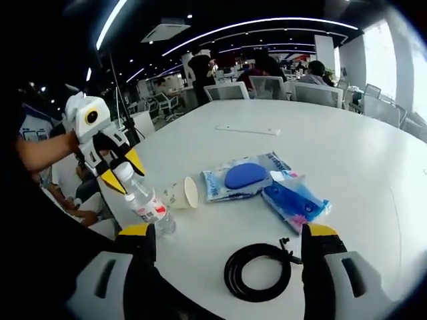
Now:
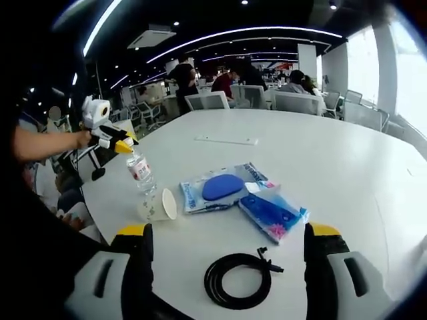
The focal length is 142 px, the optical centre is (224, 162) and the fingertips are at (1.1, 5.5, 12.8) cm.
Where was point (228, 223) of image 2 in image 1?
[251, 212]
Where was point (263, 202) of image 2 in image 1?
[287, 191]
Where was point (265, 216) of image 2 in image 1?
[288, 206]
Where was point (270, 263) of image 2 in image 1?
[291, 255]
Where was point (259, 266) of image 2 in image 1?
[280, 257]
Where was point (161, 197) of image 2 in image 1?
[183, 185]
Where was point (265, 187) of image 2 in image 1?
[289, 176]
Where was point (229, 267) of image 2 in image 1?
[250, 258]
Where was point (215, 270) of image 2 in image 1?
[235, 261]
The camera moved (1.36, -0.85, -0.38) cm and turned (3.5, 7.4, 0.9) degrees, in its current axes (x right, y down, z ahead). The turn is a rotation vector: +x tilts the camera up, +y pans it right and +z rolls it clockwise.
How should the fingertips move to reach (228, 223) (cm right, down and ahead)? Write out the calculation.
Same point in image 1: (251, 212)
Lens distortion: small
Without the rotation = (251, 212) rotated by (-3.5, -7.4, -0.9) degrees = (234, 221)
Disparity in x = 234 - 228 = 6 px, too small to triangulate
Depth by eye ≈ 29.8 cm
Right of the camera ≈ 1.0 cm
Down from the camera ≈ 13.7 cm
Offset = (right, down, depth) - fingertips = (1.0, 13.7, 29.8) - (1.1, 5.5, 12.8) = (-0.1, 8.2, 17.0) cm
Between the fingers? no
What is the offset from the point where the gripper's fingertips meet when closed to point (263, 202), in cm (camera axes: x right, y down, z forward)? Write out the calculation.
Same point in image 1: (287, 191)
Lens distortion: small
Without the rotation = (287, 191) rotated by (-3.5, -7.4, -0.9) degrees = (267, 198)
Disparity in x = 267 - 263 = 4 px, too small to triangulate
Depth by eye ≈ 28.4 cm
Right of the camera ≈ 8.4 cm
Down from the camera ≈ 8.4 cm
Offset = (right, down, depth) - fingertips = (8.4, 8.4, 28.4) - (1.1, 5.5, 12.8) = (7.3, 2.9, 15.6) cm
Between the fingers? no
